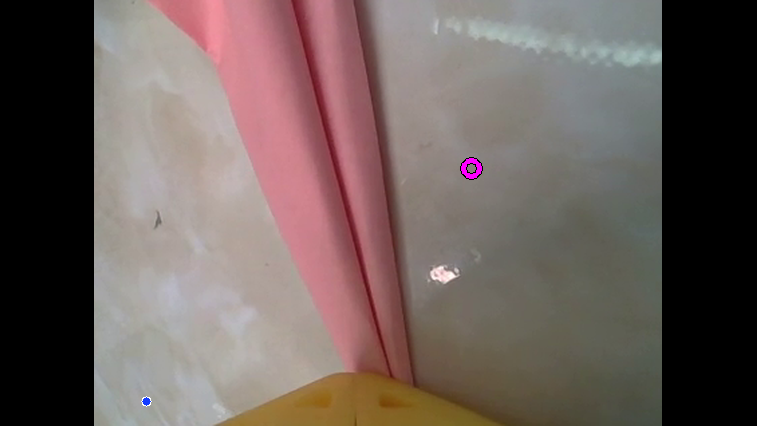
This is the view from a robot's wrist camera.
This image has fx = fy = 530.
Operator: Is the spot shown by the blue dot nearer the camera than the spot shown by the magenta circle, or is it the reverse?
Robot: spot shown by the magenta circle
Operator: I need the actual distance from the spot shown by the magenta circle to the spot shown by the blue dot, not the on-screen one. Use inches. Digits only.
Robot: 5.5
